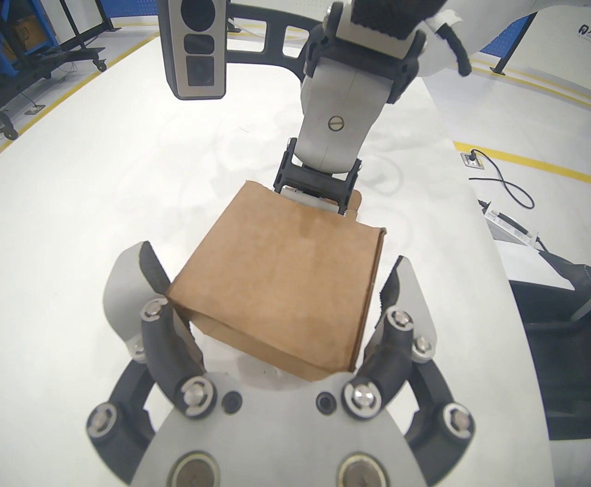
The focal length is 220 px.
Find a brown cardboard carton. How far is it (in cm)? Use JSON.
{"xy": [278, 281], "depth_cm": 10.7}
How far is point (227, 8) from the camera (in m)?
0.11
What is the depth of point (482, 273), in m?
0.20
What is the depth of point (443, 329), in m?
0.17
